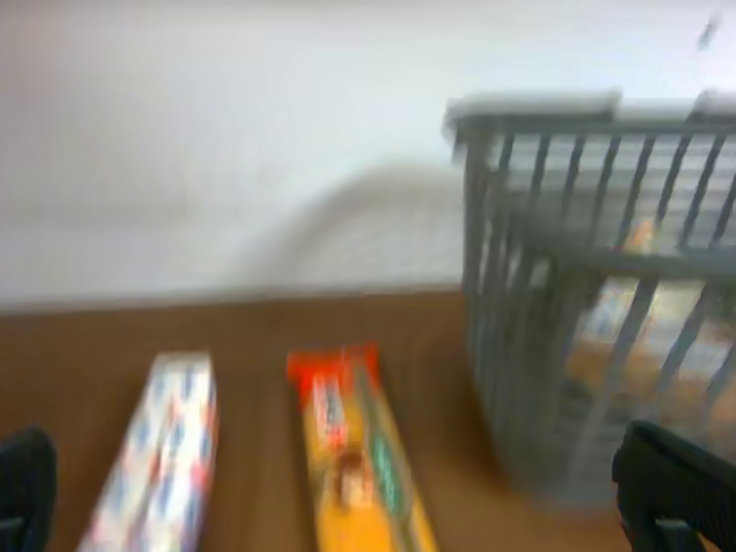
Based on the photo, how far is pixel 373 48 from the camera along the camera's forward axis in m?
0.559

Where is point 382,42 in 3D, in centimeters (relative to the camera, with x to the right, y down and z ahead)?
(1.6, -26.2, 55.6)

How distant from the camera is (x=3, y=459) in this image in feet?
0.262

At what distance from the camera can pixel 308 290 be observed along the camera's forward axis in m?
0.706

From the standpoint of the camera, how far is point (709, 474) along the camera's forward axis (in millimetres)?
72

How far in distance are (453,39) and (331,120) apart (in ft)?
0.542

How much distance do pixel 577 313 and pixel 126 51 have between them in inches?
20.55

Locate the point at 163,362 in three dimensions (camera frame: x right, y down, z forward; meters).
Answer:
(-0.239, 0.101, 0.578)

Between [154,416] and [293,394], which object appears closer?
[154,416]

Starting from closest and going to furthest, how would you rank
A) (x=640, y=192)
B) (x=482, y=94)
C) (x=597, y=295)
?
1. (x=597, y=295)
2. (x=640, y=192)
3. (x=482, y=94)

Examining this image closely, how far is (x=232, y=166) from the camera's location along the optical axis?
0.606 meters

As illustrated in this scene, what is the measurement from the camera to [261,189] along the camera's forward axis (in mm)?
624

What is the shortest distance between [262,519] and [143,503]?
10.4 centimetres

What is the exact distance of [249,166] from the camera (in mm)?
608

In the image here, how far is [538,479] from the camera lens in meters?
0.397

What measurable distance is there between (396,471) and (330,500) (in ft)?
0.201

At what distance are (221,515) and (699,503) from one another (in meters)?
0.418

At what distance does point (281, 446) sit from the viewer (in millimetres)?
477

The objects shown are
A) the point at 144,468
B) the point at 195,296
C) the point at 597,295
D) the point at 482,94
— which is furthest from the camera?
the point at 195,296

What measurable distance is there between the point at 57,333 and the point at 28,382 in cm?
8.9

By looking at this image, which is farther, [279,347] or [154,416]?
[279,347]

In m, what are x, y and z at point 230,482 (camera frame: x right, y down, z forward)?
(-0.123, 0.185, 0.443)

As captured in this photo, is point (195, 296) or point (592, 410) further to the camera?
point (195, 296)
